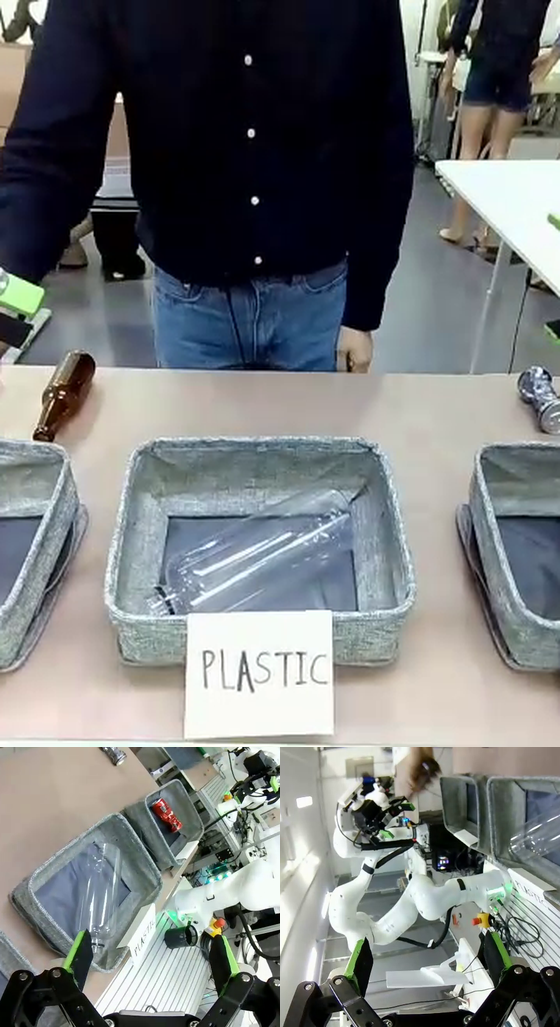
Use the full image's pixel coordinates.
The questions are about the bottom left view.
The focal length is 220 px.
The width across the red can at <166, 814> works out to 0.053 metres.
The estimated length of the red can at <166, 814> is 0.127 metres.
